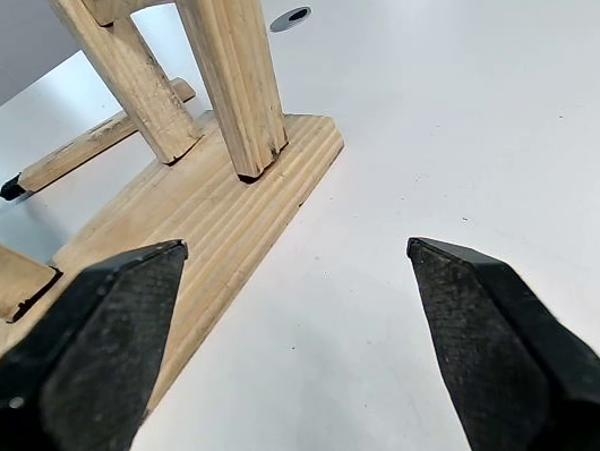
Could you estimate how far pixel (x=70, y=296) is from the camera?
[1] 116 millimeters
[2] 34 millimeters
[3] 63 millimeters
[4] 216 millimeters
[3] 63 millimeters
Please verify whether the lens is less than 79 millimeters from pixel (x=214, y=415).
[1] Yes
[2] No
[2] No
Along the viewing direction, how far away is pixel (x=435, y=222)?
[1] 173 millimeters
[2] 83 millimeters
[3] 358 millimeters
[1] 173 millimeters
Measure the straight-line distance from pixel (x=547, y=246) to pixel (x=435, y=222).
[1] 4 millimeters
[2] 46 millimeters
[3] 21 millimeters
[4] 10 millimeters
[2] 46 millimeters
